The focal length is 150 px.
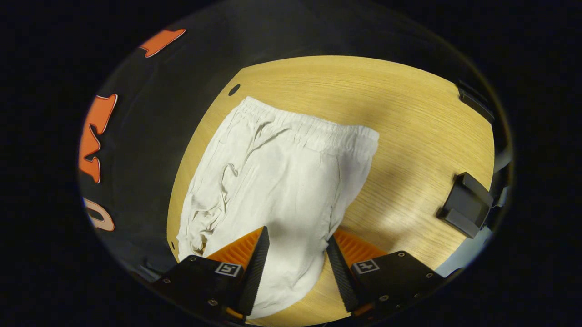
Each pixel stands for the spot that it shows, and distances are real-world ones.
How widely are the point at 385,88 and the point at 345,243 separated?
234mm

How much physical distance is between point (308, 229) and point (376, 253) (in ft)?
0.27

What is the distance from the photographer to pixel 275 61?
1.133 feet

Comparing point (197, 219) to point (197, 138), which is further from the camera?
point (197, 138)

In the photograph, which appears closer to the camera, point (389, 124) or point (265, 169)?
point (389, 124)

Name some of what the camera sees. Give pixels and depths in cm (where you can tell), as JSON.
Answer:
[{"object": "trousers", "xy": [282, 182], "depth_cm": 18.4}, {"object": "block", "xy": [466, 205]}, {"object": "table", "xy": [408, 118], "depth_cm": 13.0}]

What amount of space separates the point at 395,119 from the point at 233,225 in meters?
0.29

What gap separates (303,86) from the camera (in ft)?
0.78

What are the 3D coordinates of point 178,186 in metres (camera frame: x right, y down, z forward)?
(-0.468, 0.090, 0.463)

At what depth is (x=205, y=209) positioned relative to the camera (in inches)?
10.55

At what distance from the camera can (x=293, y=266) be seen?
13.5cm

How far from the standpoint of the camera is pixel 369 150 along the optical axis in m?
0.15

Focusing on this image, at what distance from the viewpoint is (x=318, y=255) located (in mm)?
132

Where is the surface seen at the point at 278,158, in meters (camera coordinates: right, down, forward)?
(-0.019, -0.013, 0.199)

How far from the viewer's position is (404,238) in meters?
0.10

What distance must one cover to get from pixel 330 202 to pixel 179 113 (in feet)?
1.98

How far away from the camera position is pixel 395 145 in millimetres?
136

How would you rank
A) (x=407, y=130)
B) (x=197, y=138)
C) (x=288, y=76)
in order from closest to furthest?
(x=407, y=130) → (x=288, y=76) → (x=197, y=138)
